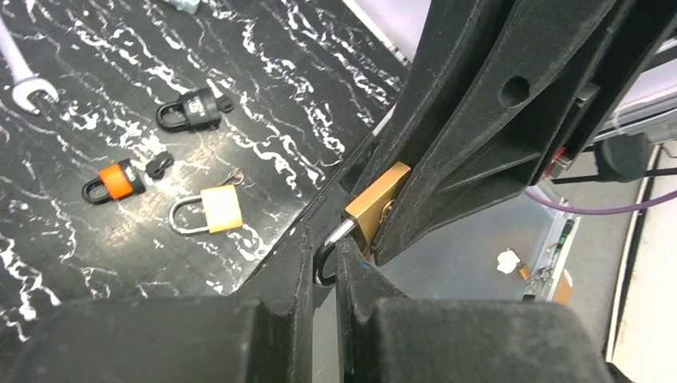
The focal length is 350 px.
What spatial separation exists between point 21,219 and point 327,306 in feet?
1.440

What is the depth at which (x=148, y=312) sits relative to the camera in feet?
0.107

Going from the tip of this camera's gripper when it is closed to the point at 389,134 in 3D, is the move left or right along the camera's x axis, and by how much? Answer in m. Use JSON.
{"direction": "right", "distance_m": 0.025}

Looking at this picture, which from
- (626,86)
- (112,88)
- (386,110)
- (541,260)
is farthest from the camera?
(541,260)

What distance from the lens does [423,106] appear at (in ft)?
0.424

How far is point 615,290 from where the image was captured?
213.3cm

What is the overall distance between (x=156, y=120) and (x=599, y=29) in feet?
1.806

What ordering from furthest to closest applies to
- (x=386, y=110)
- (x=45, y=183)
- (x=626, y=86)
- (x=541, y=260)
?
1. (x=541, y=260)
2. (x=386, y=110)
3. (x=45, y=183)
4. (x=626, y=86)

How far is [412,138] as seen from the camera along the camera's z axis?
0.442 ft

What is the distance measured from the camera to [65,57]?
48.8 centimetres

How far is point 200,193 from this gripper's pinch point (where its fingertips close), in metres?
0.419

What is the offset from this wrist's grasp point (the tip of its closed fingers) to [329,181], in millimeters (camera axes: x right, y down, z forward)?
(-3, -42, 473)

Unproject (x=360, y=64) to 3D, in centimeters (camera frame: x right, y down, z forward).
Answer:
(5.8, -27.0, 71.2)

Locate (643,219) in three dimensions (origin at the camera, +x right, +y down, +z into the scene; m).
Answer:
(2.205, 0.177, 2.415)

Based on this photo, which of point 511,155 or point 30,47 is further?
point 30,47

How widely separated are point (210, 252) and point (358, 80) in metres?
0.438

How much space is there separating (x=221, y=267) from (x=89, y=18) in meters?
0.424

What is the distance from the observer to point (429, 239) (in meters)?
0.691

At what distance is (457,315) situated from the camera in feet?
0.107

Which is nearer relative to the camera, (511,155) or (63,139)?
(511,155)

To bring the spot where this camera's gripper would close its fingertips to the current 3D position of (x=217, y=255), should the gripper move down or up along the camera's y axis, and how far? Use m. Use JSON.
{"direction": "down", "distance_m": 0.074}

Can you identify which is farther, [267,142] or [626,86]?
[267,142]

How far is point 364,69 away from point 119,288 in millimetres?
582

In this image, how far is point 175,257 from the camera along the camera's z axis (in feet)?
1.622

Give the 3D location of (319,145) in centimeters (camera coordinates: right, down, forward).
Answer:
(-2.3, -9.0, 63.3)

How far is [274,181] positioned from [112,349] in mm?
557

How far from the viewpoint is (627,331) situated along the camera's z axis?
80.43 inches
